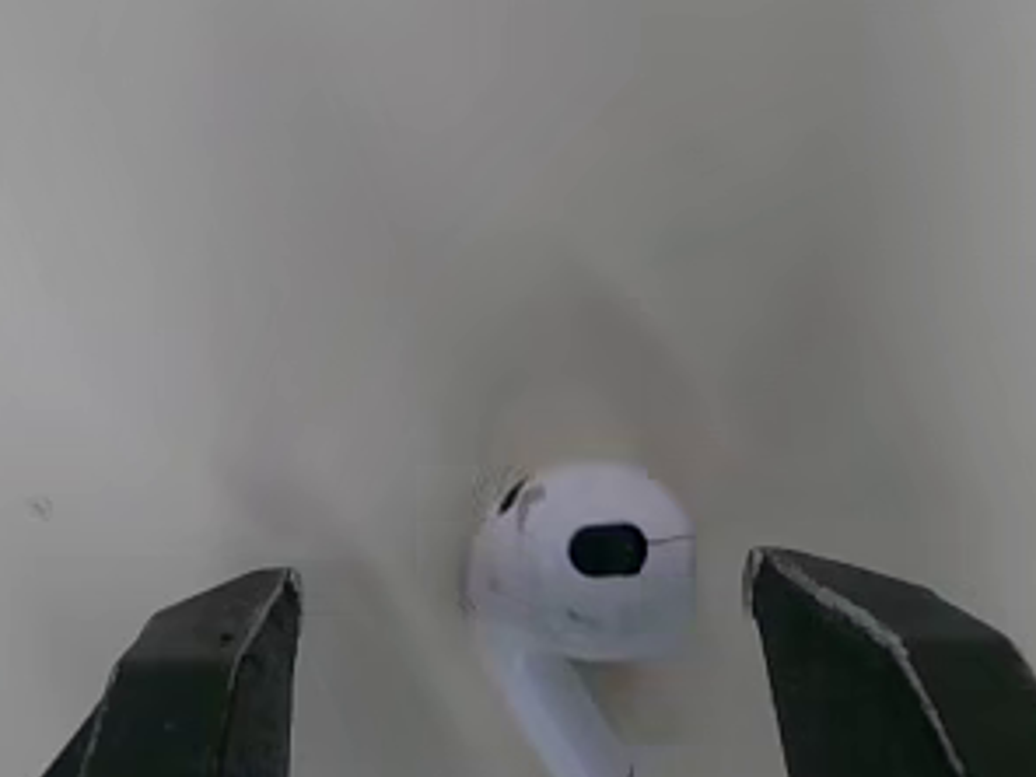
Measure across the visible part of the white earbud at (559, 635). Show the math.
Actual size ≈ 1.6 cm
Edge pixels: (477, 635), (684, 635)
Size in the image = 684 − 477 = 207 px
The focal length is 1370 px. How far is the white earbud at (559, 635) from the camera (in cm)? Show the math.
Distance = focal length × actual size / size in the image = 1370 × 1.6 / 207 = 10.6 cm
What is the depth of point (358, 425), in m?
0.108
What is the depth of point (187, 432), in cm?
10.8
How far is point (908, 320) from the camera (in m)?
0.109
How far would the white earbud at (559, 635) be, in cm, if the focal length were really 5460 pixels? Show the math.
Distance = focal length × actual size / size in the image = 5460 × 1.6 / 207 = 42.2 cm
